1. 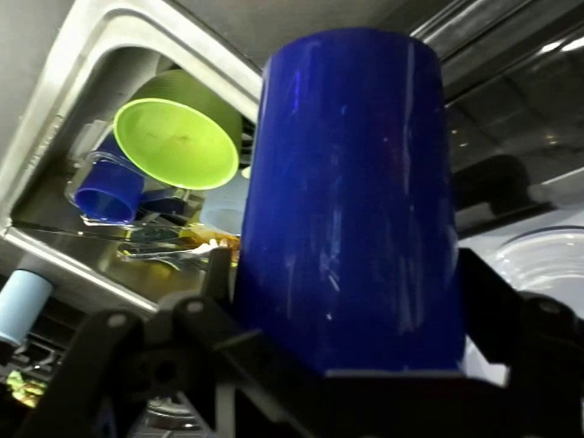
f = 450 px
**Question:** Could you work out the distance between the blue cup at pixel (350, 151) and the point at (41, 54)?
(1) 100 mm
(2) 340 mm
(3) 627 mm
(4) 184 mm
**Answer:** (2)

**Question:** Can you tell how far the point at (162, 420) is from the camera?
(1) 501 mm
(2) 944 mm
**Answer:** (1)

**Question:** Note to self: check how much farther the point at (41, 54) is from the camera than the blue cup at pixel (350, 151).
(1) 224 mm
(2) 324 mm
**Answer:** (1)

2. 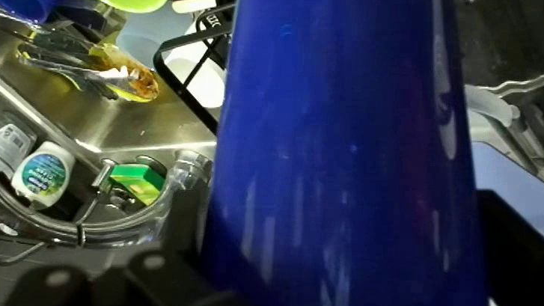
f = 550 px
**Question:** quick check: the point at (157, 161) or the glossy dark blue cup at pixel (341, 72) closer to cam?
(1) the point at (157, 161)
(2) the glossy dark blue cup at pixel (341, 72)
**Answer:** (2)

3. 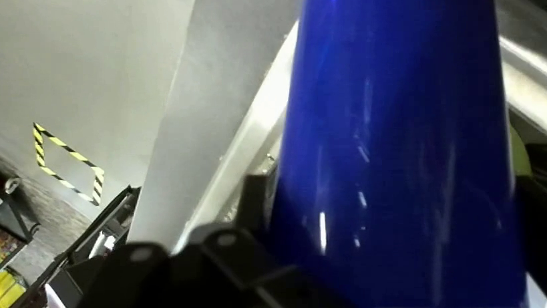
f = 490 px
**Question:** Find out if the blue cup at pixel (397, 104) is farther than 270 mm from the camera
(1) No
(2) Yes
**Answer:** (1)

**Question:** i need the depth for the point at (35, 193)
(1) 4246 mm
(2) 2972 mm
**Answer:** (2)

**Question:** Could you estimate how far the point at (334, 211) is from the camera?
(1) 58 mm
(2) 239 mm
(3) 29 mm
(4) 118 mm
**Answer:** (4)

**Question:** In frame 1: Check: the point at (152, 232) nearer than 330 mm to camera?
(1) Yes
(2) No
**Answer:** (2)

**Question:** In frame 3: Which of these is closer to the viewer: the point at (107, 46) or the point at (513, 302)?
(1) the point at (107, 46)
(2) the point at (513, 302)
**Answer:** (2)

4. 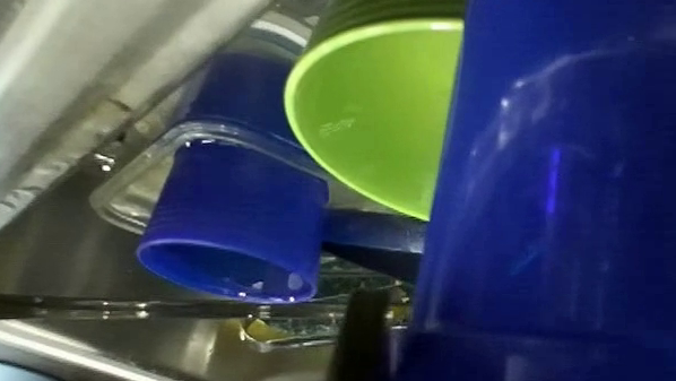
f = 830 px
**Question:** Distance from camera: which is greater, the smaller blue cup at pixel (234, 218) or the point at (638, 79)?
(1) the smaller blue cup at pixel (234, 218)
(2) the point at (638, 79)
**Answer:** (1)

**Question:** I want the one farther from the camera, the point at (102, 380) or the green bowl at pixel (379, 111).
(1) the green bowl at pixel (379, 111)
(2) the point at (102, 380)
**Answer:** (2)

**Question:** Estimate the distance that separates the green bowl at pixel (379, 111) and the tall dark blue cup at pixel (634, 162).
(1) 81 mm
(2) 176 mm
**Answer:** (2)

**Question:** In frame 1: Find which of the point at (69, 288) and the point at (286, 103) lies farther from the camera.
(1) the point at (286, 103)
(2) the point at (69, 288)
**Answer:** (2)

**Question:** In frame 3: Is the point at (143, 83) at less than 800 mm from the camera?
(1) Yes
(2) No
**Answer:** (2)

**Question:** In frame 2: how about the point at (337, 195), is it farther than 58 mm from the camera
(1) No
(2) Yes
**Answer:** (2)

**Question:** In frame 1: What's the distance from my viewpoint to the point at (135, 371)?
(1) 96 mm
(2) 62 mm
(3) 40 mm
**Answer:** (1)

